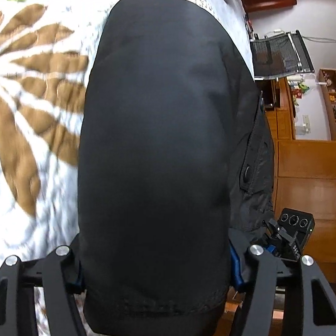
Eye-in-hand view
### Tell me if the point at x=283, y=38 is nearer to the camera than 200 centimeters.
yes

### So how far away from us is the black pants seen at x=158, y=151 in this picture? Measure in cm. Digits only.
7.3

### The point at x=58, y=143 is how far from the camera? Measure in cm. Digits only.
10.4

